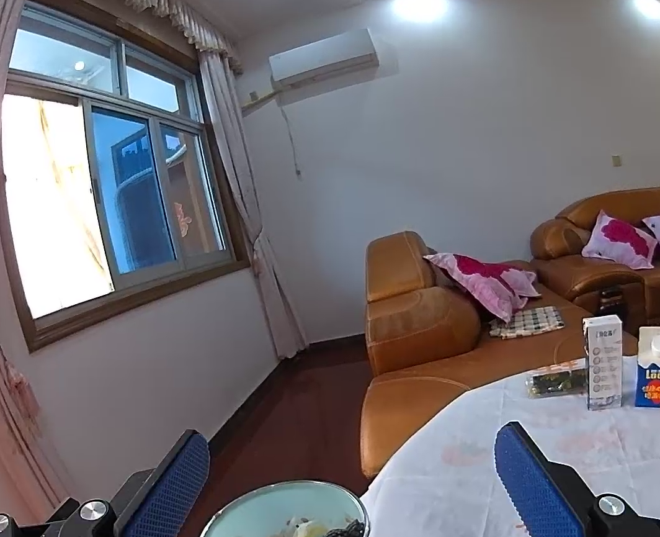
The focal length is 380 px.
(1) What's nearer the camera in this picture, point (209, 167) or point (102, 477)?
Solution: point (102, 477)
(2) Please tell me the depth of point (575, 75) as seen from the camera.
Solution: Around 2.37 m.
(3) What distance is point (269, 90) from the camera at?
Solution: Estimated at 2.87 m.
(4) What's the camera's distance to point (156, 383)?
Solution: 1.49 m, roughly.
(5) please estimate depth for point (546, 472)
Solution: Around 0.08 m.
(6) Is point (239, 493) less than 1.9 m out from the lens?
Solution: yes
